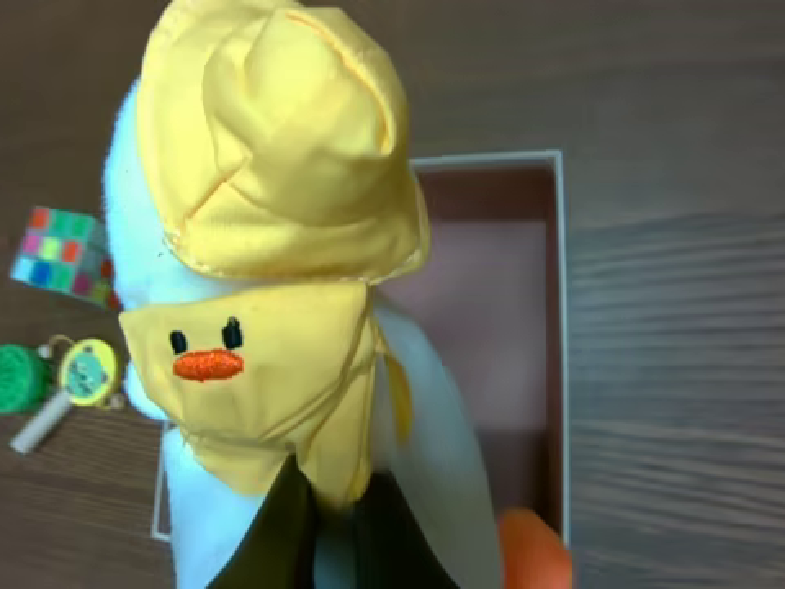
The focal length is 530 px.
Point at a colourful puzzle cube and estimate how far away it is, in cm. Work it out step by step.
Location: (62, 264)
Endpoints: (63, 291), (85, 215)
Apparent size = √((85 - 63)² + (291 - 215)²) = 79 px
Real size ≈ 5.5 cm
Depth = focal length × real size / apparent size = 530 × 5.5 / 79 = 36.9 cm
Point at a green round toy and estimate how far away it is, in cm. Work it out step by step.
Location: (12, 375)
Endpoints: (13, 344), (13, 411)
Apparent size = 411 - 344 = 67 px
Real size ≈ 5.2 cm
Depth = focal length × real size / apparent size = 530 × 5.2 / 67 = 41.1 cm
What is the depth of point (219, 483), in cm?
8.4
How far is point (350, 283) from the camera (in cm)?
7.2
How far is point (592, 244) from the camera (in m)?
0.317
